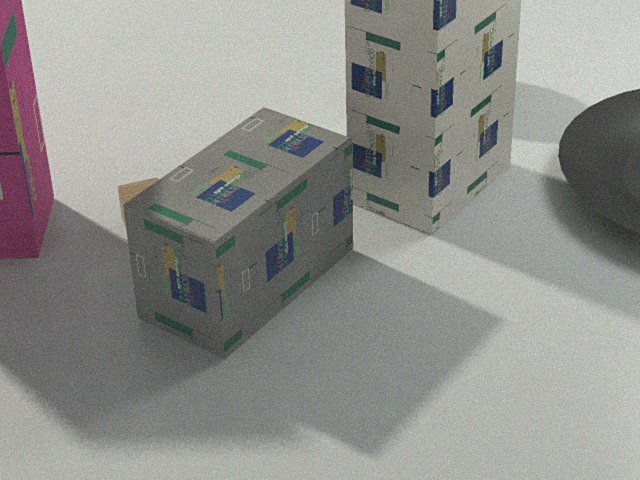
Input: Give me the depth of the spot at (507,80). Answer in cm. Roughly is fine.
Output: 83
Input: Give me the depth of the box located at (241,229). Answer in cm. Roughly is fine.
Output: 70
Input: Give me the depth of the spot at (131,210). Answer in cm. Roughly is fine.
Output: 72
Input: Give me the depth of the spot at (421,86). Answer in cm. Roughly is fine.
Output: 77
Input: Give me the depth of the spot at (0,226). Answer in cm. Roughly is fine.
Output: 80
